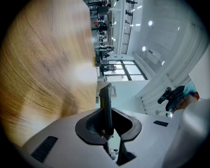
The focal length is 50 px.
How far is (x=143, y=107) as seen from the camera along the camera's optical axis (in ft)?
7.14

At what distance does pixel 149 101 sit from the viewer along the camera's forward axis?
5.926ft

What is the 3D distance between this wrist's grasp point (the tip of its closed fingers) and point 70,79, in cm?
19.8

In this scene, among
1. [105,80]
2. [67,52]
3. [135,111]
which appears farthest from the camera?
[105,80]

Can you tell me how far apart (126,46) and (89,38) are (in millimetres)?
6677

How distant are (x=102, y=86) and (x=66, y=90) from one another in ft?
8.68

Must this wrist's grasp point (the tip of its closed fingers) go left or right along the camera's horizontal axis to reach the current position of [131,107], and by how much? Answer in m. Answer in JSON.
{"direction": "right", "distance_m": 1.332}

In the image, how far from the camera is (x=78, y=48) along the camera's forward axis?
0.25 meters

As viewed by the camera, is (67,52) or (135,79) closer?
(67,52)

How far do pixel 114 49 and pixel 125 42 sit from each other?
176.9 centimetres

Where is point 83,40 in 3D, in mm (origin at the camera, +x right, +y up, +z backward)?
(-173, 332, -295)

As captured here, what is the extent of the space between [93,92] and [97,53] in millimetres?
3002

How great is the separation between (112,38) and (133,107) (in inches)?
313.30

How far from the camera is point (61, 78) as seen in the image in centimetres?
14.3

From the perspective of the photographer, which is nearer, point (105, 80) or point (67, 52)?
point (67, 52)

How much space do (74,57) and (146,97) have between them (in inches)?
118.15

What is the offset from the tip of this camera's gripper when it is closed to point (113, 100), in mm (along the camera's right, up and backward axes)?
(397, -886, -2490)

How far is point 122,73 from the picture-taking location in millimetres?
4268

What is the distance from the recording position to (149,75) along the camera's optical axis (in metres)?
3.56

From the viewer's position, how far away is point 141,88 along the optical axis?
2949 mm

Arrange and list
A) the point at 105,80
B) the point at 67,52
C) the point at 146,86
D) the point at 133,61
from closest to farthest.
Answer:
the point at 67,52 < the point at 146,86 < the point at 105,80 < the point at 133,61

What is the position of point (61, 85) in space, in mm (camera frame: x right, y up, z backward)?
(-157, -9, -140)

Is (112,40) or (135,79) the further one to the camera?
(112,40)

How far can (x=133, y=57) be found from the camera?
18.123ft

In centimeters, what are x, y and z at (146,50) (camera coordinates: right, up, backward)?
(425.5, 349.2, -381.5)

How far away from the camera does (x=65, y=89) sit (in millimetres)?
161

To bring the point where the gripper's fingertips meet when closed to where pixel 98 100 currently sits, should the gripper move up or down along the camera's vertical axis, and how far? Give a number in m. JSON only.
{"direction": "down", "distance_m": 0.861}
